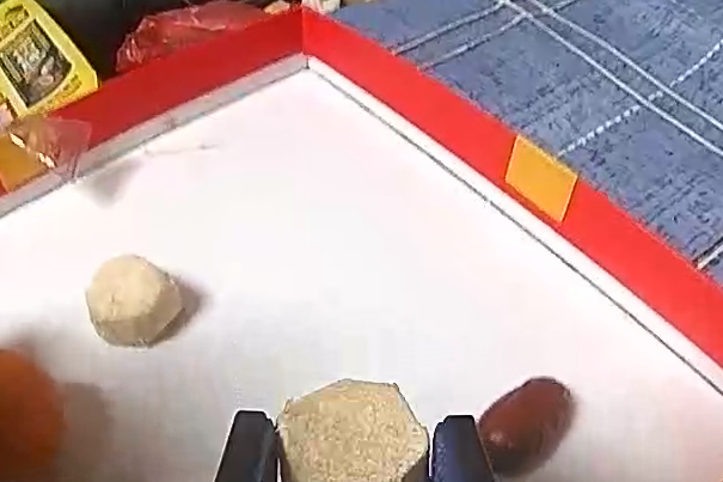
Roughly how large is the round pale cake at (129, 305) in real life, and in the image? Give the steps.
Real size: about 2.6 cm
Opposite edges: (106, 340), (155, 266)
Size in the image = sqrt((155 - 106)^2 + (340 - 266)^2) = 89 px
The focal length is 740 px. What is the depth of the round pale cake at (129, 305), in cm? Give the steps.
Depth = focal length * real size / size in the image = 740 * 2.6 / 89 = 21.6 cm
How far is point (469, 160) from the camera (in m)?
0.244
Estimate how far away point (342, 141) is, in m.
0.264
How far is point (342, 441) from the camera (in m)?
0.118
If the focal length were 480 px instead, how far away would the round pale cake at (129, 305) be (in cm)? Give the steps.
Depth = focal length * real size / size in the image = 480 * 2.6 / 89 = 14.0 cm
